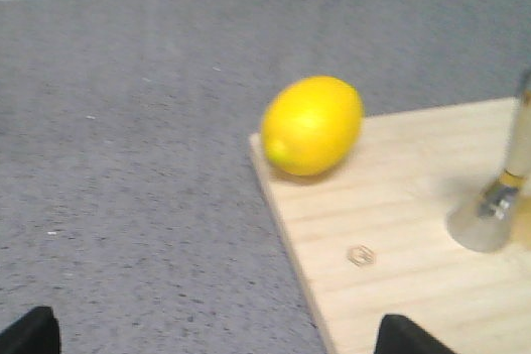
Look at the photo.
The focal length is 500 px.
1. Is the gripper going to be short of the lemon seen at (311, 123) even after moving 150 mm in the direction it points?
Yes
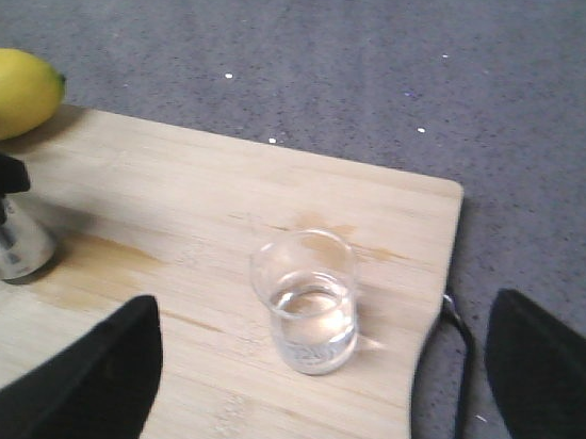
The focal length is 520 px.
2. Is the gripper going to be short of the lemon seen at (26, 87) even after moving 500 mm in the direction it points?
No
